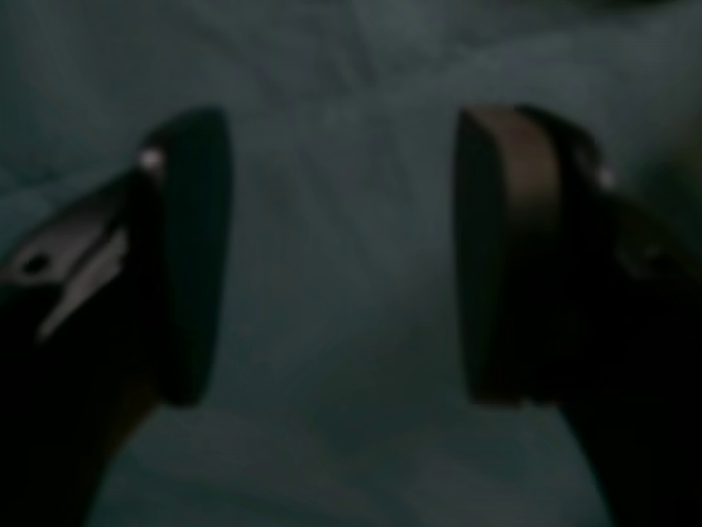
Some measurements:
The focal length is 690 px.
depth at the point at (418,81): 24.5 centimeters.
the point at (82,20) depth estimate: 27.4 centimeters.
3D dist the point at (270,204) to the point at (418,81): 6.9 centimeters.
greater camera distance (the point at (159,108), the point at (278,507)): The point at (159,108).
